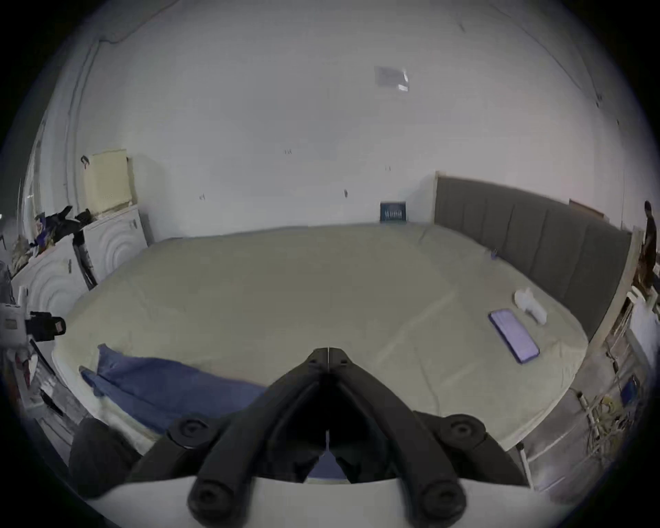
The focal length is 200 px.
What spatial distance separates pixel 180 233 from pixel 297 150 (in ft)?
3.504

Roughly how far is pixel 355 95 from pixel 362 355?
130.5cm

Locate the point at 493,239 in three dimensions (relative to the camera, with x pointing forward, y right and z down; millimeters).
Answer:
(607, 660, -102)

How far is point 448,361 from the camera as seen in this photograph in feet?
0.962

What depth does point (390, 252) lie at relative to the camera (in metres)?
0.733

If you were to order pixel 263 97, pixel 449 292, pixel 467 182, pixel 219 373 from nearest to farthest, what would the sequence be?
pixel 219 373 → pixel 449 292 → pixel 467 182 → pixel 263 97

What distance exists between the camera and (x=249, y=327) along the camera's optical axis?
397 millimetres

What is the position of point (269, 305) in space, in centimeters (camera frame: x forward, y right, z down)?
(47.0, -15.3, 10.4)

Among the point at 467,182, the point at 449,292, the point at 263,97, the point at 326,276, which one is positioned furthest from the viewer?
the point at 263,97

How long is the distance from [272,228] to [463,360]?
120.9 centimetres

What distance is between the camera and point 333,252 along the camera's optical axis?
76.7 centimetres

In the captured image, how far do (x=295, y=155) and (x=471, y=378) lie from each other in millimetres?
1256

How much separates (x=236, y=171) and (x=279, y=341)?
1131 mm

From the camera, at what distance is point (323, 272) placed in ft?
2.029

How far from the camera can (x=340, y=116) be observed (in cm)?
94.5

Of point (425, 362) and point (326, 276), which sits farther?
point (326, 276)

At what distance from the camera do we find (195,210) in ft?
3.761

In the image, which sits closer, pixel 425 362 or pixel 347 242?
pixel 425 362

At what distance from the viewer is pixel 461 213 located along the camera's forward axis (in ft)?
2.725

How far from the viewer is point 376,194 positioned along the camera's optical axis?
1159 mm

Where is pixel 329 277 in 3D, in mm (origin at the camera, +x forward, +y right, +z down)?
(588, -1, 39)

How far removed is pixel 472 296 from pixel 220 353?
625mm

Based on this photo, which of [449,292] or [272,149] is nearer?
[449,292]
